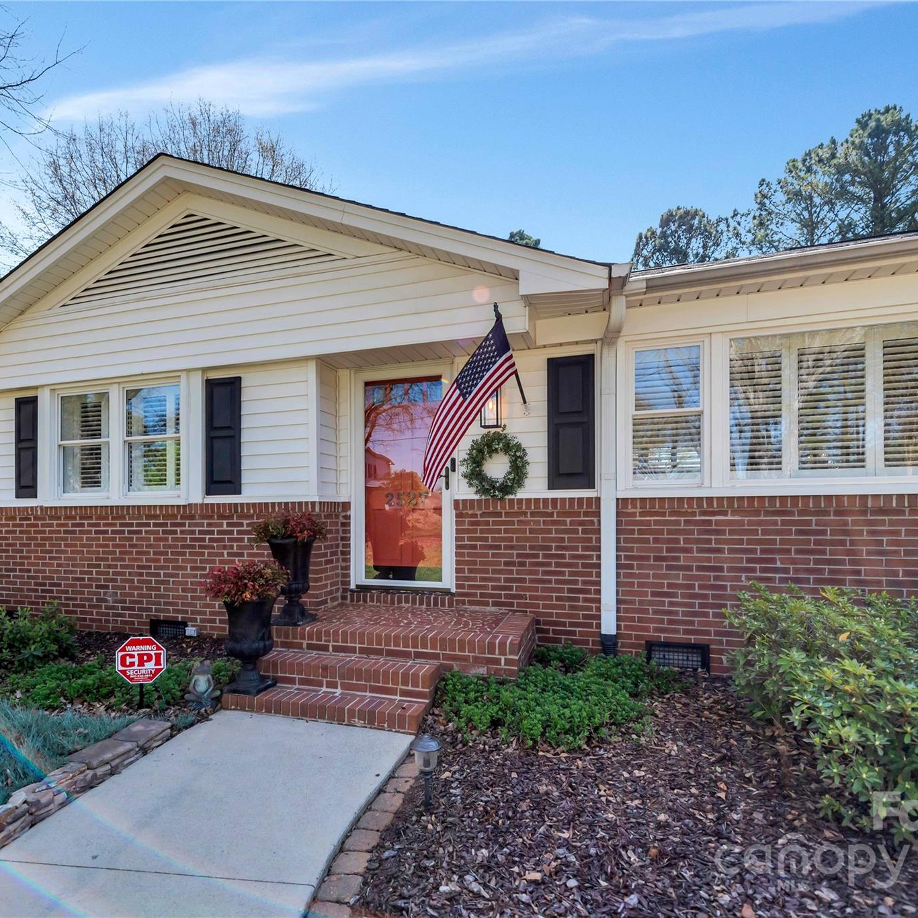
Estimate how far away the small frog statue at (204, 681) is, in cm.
407.8
